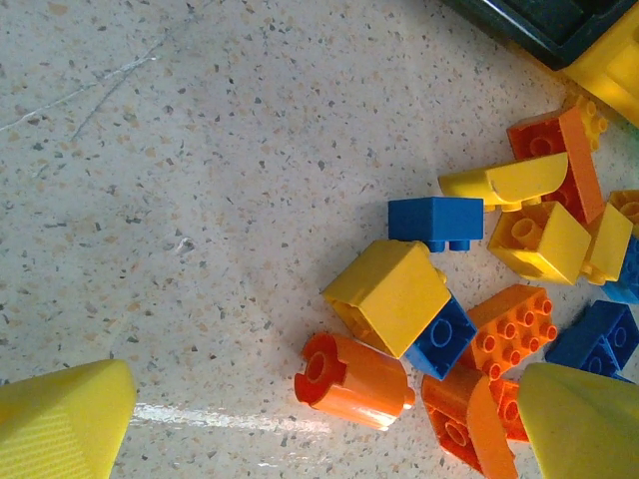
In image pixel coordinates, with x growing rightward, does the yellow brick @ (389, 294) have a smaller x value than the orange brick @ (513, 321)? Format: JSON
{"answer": "yes"}
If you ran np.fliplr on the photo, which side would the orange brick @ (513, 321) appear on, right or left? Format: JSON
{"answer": "left"}
